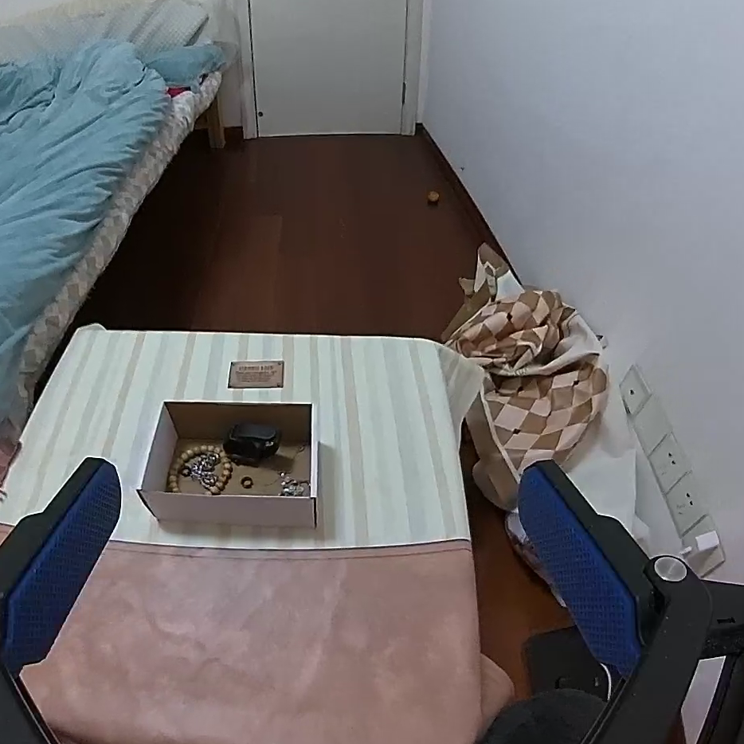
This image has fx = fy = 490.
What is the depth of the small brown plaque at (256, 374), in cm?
68.1
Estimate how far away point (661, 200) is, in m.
0.71
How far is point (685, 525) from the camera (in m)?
0.62
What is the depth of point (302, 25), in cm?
212.2
